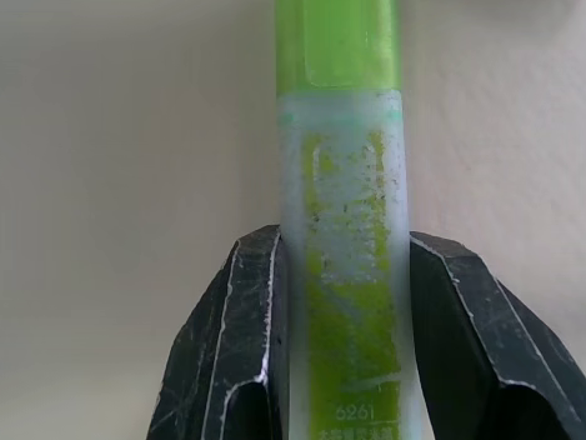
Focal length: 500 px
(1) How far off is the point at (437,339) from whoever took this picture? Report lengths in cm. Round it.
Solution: Close to 8 cm.
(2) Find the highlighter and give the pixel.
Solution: (339,204)
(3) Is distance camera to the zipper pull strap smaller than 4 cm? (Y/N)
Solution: I'd need a view that shows the zipper pull strap, and this one doesn't.
